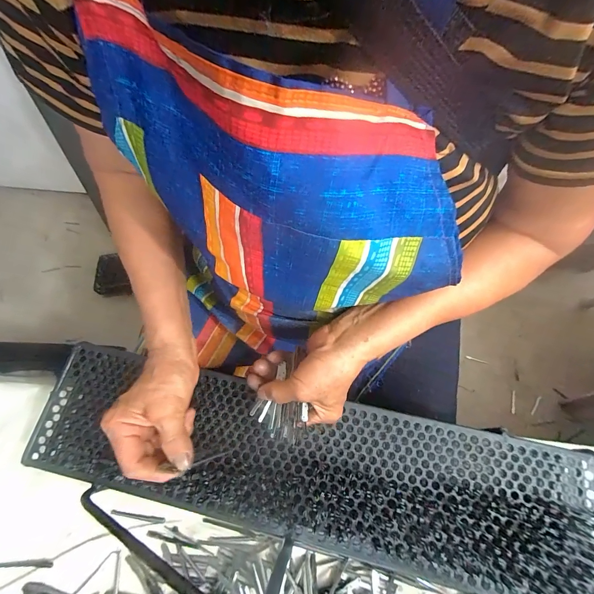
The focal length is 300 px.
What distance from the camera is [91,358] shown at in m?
0.379

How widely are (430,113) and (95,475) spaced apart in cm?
44.1

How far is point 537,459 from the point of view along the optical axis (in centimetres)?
30.0

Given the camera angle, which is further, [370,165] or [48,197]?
[48,197]

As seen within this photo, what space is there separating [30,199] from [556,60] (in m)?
1.764

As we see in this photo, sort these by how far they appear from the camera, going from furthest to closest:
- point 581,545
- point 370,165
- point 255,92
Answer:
point 581,545 → point 370,165 → point 255,92

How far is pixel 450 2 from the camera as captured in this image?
125mm

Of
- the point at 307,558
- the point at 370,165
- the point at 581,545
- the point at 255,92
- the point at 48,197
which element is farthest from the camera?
the point at 48,197

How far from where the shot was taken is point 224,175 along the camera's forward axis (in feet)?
0.562

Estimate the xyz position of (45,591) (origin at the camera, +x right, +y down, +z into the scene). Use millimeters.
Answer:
(-286, 336, 326)

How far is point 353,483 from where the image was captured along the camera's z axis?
0.306 m

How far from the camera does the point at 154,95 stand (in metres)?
0.173

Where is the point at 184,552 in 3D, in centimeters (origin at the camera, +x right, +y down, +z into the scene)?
(-13.1, 29.9, 33.5)

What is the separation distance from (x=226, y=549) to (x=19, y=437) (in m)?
0.324

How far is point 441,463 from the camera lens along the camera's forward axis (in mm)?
307

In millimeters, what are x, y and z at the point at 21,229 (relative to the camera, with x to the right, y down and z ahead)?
(-1163, -280, 1303)

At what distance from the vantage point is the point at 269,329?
0.397 metres

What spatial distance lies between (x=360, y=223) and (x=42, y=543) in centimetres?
51.6

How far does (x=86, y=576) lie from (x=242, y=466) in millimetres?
232

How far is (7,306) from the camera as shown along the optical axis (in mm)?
1166

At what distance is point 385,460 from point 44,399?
1.556ft

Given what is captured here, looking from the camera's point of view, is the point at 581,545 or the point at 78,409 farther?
the point at 78,409
